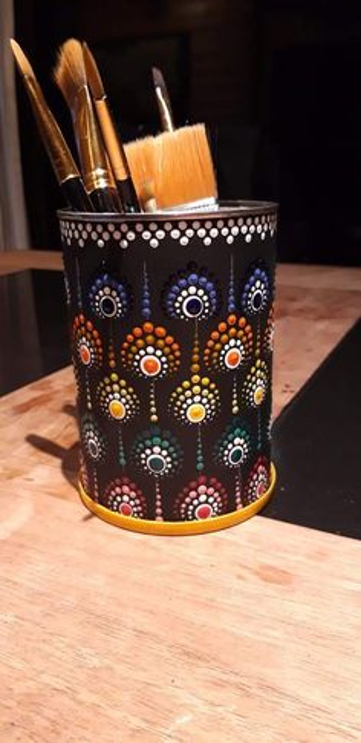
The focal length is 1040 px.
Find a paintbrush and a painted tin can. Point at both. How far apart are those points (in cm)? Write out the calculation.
Paintbrush: pixel (52, 137), depth ≈ 36.4 cm
Painted tin can: pixel (172, 365), depth ≈ 35.1 cm
Gap across the image ≈ 9.0 cm
Depth gap = 36.4 - 35.1 = 1.3 cm
Total distance = √(gap across the image² + depth gap²) = √(9.0² + 1.3²) = 9.1 cm
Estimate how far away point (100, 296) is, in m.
0.351
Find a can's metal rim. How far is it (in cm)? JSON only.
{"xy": [176, 215], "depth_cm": 33.3}
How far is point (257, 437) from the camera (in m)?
0.378
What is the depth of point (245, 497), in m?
0.380
